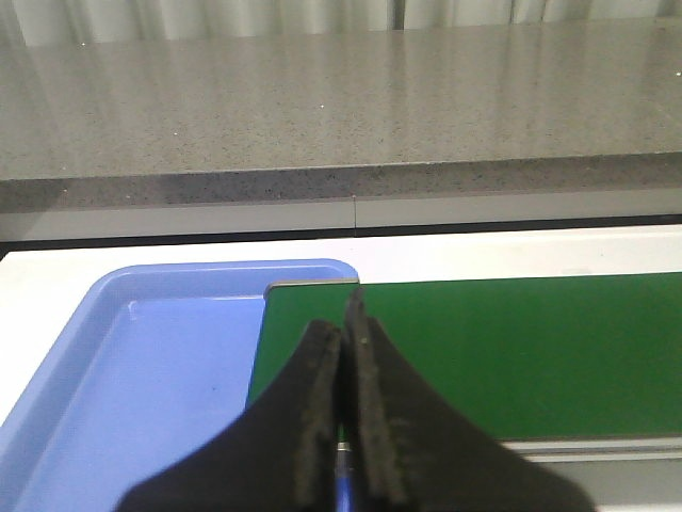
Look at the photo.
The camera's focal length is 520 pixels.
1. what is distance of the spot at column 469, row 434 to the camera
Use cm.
6.8
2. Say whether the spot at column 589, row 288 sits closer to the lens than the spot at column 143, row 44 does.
yes
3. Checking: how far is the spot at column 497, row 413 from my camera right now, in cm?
32.7
